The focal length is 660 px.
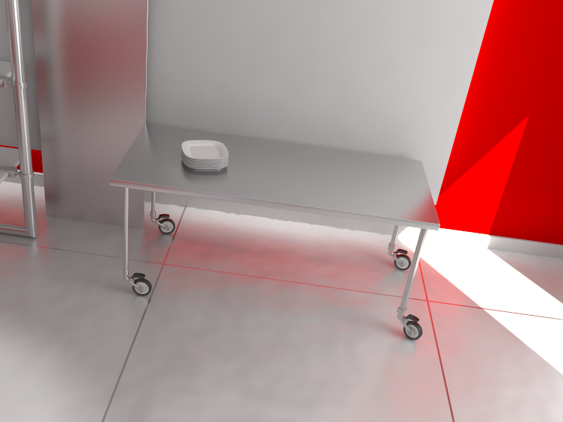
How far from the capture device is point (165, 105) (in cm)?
370

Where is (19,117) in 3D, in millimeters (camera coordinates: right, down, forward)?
(-1349, -484, 3410)

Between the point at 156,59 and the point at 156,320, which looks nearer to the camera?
the point at 156,320

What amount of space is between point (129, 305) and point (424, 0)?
6.99 feet

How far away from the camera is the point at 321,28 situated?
3.45 m

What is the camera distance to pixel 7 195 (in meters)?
4.16

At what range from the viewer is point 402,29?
3433 mm

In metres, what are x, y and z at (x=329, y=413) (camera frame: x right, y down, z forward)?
(0.21, 0.89, 2.88)

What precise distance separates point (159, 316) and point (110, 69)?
134 centimetres

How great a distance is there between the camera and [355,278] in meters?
3.84

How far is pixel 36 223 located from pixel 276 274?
1.40 m

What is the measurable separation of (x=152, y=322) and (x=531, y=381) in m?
1.88

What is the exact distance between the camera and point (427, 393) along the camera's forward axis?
3074 millimetres

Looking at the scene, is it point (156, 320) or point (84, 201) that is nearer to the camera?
point (156, 320)

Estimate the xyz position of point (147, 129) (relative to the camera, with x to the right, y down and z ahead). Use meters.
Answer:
(-0.73, -0.45, 3.63)

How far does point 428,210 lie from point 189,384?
1.38 meters

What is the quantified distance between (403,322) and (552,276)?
1301 millimetres

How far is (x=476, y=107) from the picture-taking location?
3917 mm

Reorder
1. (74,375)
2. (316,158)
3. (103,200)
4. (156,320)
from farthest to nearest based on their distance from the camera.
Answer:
(103,200) > (316,158) > (156,320) > (74,375)

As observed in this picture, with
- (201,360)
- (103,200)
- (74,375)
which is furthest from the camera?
(103,200)

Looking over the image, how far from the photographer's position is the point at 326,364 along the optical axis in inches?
124

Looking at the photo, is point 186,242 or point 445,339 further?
point 186,242

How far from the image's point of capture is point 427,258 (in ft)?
13.6
